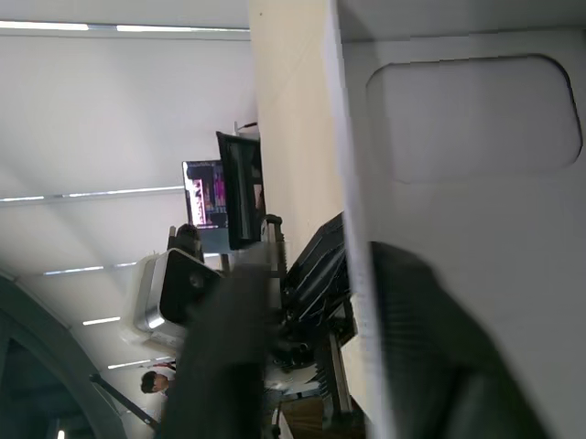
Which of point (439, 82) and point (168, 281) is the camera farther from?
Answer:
point (168, 281)
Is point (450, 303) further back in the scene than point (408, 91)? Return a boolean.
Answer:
false
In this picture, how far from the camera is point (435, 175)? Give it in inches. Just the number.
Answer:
5.6
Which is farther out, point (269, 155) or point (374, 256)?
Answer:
point (269, 155)
